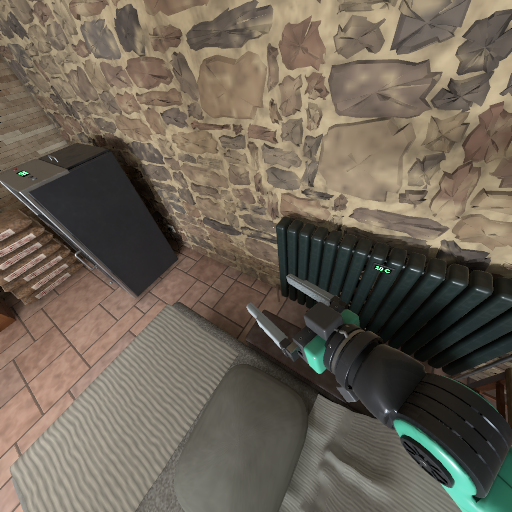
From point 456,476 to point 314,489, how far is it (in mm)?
864

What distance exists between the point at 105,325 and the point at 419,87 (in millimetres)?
2335

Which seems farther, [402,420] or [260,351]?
[260,351]

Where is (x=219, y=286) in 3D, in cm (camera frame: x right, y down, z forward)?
(-32.9, 27.5, 188.2)

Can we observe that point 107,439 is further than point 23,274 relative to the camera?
No

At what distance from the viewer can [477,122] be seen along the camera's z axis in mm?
541

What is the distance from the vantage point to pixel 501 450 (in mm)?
148

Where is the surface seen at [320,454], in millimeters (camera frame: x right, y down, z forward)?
(240, 737, 776)

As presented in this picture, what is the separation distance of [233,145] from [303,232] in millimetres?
536

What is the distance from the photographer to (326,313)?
0.255 metres

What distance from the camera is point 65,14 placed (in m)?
1.023

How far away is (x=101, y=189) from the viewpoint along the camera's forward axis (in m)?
1.385

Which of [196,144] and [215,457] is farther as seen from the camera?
[196,144]

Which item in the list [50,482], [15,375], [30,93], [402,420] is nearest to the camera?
[402,420]

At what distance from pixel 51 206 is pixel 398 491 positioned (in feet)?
6.133

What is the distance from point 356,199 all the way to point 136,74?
122.2 cm

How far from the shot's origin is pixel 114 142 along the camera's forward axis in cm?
160.9

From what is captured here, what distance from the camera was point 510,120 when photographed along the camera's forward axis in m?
0.504

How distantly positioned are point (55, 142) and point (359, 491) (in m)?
3.260

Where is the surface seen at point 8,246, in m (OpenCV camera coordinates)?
(-2.073, -0.080, 1.750)

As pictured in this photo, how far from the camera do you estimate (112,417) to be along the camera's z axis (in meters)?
0.951

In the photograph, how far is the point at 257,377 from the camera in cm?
88.8

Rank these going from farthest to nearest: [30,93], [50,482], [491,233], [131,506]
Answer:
[30,93] → [50,482] → [131,506] → [491,233]
